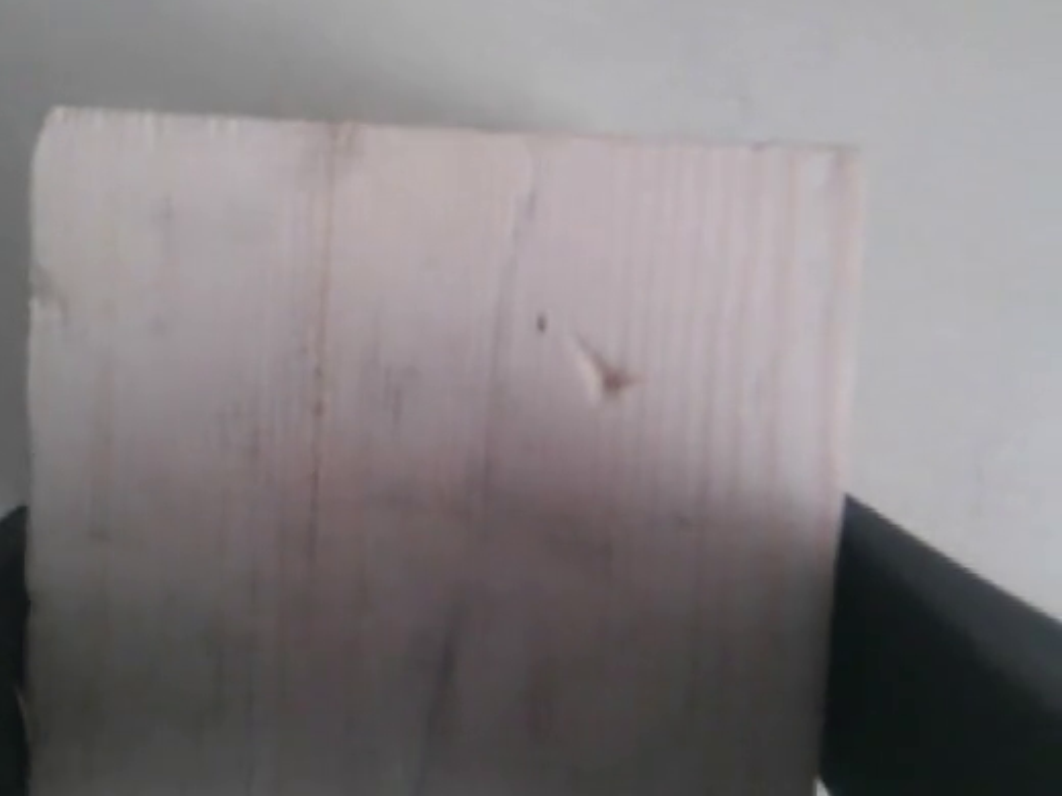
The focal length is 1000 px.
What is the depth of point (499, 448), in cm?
9.5
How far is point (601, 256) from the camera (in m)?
0.093
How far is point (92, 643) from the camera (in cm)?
9.7
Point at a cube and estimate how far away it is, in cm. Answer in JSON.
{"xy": [440, 468], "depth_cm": 9.5}
